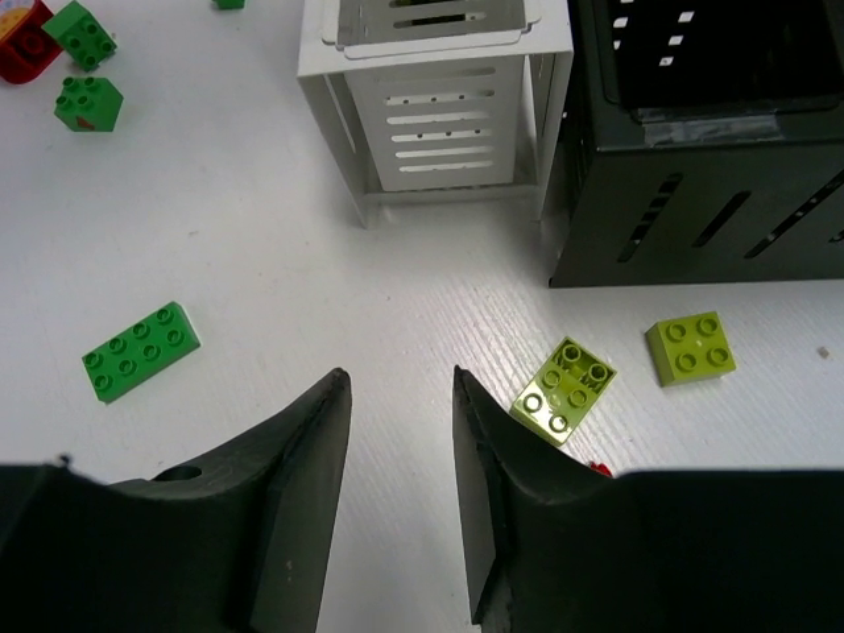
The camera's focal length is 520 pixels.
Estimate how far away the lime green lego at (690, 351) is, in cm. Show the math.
Real size: about 3.2 cm
Endpoints: (684, 318), (696, 379)
Size in pixels = sqrt((696 - 684)^2 + (379 - 318)^2) = 62 px
Distance from the camera = focal length * real size / size in pixels = 520 * 3.2 / 62 = 26.8 cm
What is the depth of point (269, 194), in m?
0.340
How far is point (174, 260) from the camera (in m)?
0.332
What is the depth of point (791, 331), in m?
0.279
